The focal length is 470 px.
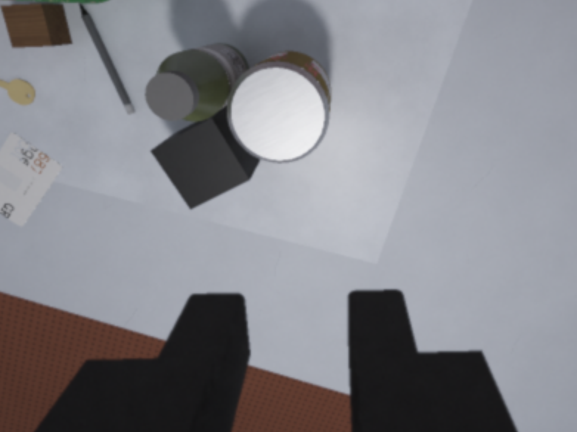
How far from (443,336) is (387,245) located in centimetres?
13.8

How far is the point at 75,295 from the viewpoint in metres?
0.55

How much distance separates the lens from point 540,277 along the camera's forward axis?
48.8 centimetres

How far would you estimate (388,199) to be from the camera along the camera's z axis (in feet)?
1.54

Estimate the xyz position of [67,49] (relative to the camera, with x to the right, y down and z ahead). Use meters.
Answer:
(-0.195, -0.150, 0.444)

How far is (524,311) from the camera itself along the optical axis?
1.664 feet

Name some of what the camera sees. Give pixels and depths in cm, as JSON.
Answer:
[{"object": "bottle", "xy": [195, 81], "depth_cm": 31.5}, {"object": "block", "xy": [36, 25], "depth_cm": 40.6}, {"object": "cube", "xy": [205, 159], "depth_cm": 40.8}, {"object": "key", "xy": [14, 89], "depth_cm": 46.1}, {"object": "pen", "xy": [106, 61], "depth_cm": 43.6}, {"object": "can", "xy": [281, 108], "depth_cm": 33.4}]

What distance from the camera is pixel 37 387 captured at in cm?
157.5

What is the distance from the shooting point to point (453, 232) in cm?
47.7

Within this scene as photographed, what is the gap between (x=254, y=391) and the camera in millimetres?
1512

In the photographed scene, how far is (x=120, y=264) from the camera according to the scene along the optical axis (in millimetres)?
531

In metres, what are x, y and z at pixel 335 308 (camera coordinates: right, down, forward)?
(0.055, 0.104, 0.529)
